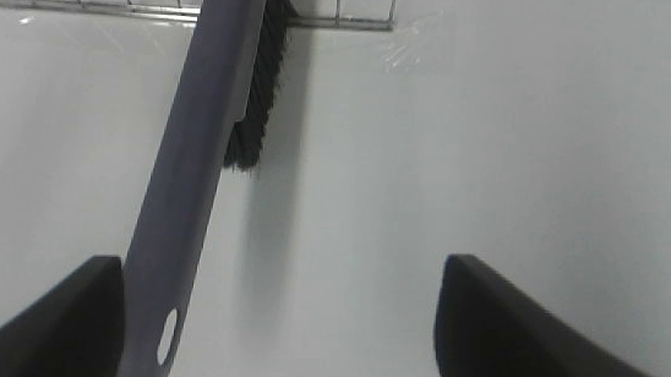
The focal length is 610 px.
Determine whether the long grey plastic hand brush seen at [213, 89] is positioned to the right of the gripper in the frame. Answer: No.
